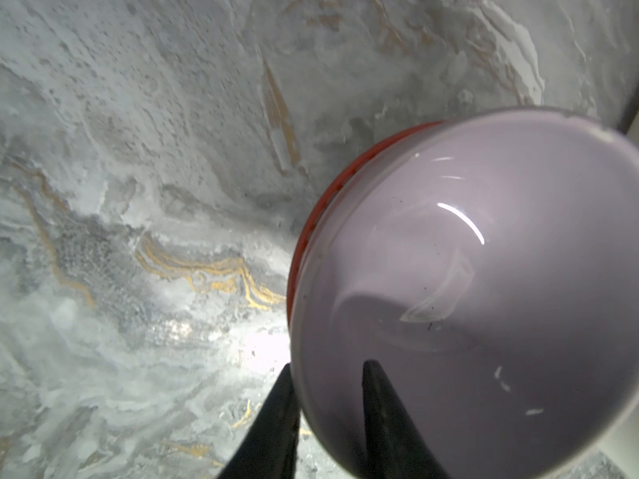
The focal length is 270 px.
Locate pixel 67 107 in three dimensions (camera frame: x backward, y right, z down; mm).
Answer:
(-126, -114, -56)

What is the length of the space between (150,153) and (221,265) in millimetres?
61

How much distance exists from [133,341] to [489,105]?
0.229 meters

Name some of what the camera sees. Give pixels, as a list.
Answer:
- lilac bowl [495, 290]

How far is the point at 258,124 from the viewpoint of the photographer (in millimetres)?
134

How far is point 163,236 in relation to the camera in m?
0.141

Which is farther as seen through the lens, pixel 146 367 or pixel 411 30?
pixel 146 367

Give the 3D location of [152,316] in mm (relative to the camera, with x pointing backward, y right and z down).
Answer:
(-148, -87, 37)

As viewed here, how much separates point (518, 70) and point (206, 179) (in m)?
0.180

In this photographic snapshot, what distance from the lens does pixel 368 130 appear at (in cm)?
14.0

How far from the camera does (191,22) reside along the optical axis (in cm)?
12.3

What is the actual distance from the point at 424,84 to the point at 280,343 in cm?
15.6

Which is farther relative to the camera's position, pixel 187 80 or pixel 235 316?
pixel 235 316

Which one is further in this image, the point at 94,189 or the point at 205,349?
the point at 205,349

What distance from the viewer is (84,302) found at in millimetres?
144

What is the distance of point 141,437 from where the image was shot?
16.1 cm

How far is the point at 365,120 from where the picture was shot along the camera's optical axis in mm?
139

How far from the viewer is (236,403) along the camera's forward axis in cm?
16.3
